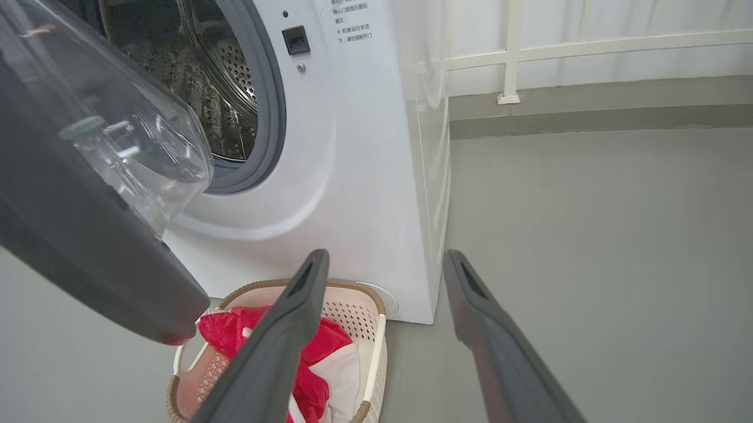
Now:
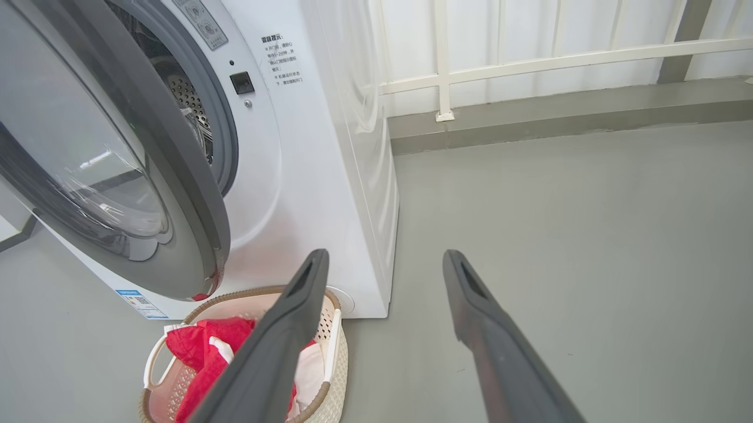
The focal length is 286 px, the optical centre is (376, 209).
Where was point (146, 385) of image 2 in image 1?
[175, 372]
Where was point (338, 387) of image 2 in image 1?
[379, 405]
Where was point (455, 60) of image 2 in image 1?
[526, 35]
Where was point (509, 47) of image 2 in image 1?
[592, 21]
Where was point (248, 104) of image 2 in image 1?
[301, 68]
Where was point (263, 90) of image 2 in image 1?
[321, 49]
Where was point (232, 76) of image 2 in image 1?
[284, 32]
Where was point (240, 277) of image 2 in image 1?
[278, 264]
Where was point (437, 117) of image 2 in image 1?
[500, 99]
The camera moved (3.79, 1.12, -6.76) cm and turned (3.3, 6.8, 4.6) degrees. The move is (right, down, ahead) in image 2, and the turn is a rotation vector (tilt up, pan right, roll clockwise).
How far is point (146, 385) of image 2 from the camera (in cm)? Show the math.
Match in image 1: (175, 372)
Lens distortion: too large to triangulate
Depth by eye ≈ 40.9 cm
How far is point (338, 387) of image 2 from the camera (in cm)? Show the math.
Match in image 1: (379, 405)
Lens distortion: small
With the camera's turn undone = (379, 405) rotated by (-3.3, -6.8, -4.6) degrees = (362, 431)
Disparity in y = 431 - 387 = 44 px
Pixels from centre = 431 - 209 = 222 px
Depth = (focal length * move down - pixels from centre * move ahead) / disparity = (286 * 1.12 - 222 * (-6.76)) / 44 = (320.32 - (-1500.72)) / 44 = 1821.04 / 44 = 41.4 cm
